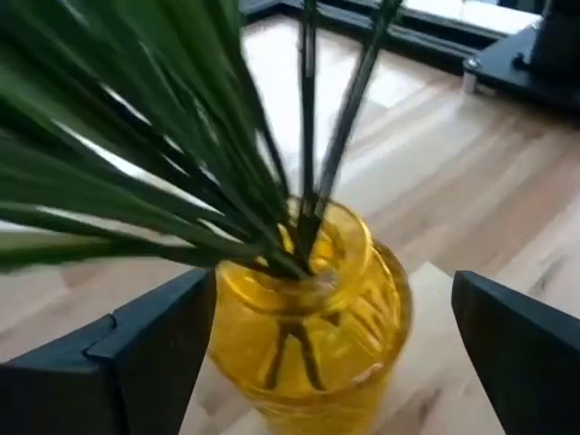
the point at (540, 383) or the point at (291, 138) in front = point at (540, 383)
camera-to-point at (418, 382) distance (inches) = 7
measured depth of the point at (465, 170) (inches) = 11
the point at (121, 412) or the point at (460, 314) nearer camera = point at (121, 412)
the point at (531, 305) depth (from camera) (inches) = 3
